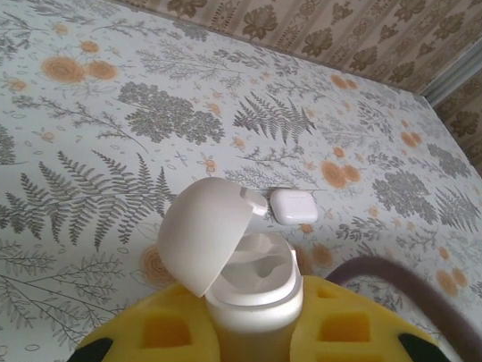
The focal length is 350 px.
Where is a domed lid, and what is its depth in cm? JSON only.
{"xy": [200, 232], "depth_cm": 6.8}
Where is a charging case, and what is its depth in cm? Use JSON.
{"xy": [259, 289], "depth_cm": 6.8}
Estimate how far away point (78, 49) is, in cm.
40.3
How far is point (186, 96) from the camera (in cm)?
44.8
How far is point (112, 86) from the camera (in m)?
0.395
